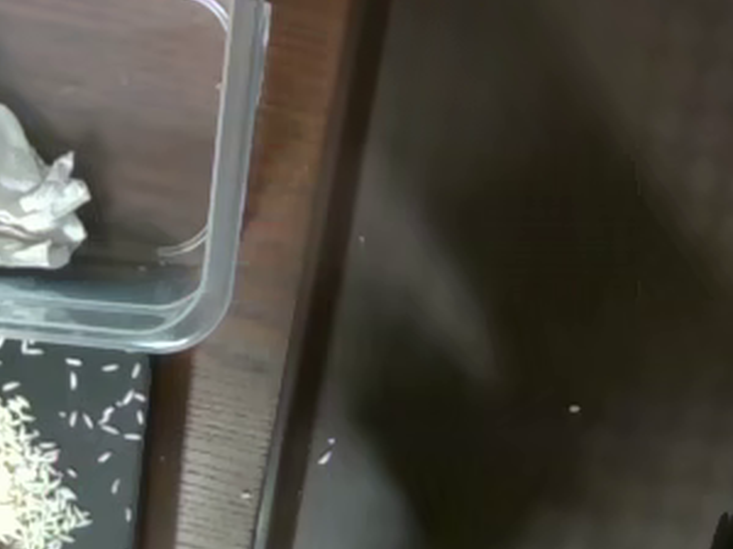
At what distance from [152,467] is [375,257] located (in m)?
0.122

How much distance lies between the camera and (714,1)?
30.0cm

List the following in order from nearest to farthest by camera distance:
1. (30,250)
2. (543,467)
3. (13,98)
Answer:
1. (30,250)
2. (13,98)
3. (543,467)

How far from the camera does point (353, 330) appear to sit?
0.309 m

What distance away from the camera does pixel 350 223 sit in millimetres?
305

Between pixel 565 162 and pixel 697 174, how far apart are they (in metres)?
0.051

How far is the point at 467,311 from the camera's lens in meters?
0.309

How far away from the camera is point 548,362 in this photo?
312mm

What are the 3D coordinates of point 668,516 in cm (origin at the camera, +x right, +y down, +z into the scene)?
(12.0, 9.6, 32.0)

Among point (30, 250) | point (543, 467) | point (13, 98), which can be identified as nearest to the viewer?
point (30, 250)

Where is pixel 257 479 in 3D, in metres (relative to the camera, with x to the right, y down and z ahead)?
(-0.044, 0.081, 0.314)

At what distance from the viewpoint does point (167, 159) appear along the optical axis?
299 mm

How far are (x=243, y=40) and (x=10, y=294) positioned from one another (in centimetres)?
13.1

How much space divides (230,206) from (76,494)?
0.547 ft

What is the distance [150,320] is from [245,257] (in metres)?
0.089

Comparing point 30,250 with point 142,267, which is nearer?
point 30,250

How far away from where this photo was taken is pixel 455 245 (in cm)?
30.7

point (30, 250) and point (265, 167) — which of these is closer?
point (30, 250)

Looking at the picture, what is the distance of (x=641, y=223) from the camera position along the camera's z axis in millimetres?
308

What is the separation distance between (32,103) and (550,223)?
20.2cm

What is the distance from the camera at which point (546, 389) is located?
0.313 metres

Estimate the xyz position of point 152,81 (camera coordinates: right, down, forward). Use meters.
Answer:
(-0.081, -0.073, 0.296)
